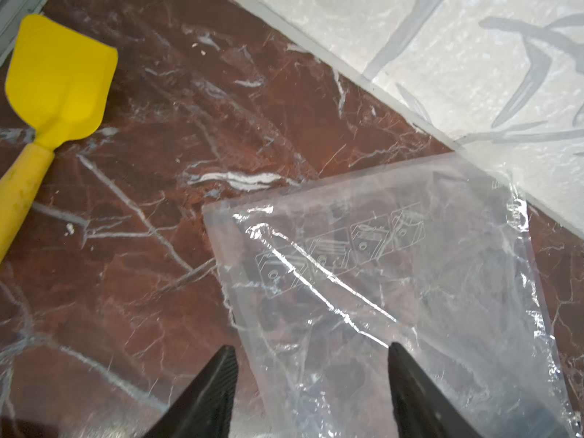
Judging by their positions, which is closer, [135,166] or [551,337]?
[135,166]

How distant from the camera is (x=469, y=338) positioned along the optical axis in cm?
35.4

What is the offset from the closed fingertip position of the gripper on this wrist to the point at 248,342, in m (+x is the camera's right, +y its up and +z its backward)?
(-0.054, -0.073, -0.172)

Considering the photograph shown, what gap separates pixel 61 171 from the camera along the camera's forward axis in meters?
0.237

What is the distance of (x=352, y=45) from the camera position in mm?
327

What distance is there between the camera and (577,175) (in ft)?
1.228

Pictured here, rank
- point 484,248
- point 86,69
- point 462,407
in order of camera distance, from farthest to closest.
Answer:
point 484,248 > point 462,407 > point 86,69

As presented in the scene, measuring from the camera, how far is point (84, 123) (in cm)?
23.3

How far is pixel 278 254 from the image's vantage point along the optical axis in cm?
28.5

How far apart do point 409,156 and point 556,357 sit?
18.08 inches

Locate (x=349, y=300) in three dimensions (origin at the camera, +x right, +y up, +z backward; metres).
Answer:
(0.073, -0.096, -0.304)

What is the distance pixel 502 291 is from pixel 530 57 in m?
0.328

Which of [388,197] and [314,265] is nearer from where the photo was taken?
[314,265]

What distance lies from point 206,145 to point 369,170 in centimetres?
20.9

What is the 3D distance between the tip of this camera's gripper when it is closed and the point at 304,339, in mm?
205

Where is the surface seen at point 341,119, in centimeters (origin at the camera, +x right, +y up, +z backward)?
(6.8, 12.6, -32.7)

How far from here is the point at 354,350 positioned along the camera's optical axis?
299 mm

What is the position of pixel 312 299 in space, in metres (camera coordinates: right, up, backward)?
(0.026, -0.089, -0.291)

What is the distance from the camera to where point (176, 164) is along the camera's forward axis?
0.867ft

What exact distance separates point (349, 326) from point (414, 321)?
104 mm

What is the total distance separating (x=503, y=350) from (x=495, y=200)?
234 millimetres

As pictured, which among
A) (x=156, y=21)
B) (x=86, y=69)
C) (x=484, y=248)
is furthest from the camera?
(x=484, y=248)

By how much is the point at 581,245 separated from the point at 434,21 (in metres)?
0.572

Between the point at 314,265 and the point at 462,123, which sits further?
the point at 462,123

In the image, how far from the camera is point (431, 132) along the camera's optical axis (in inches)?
14.78

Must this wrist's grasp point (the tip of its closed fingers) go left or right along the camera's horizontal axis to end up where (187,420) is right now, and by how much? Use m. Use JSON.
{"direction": "left", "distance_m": 0.035}

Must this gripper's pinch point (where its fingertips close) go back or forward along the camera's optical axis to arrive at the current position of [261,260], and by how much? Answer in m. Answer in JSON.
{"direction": "forward", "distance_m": 0.183}
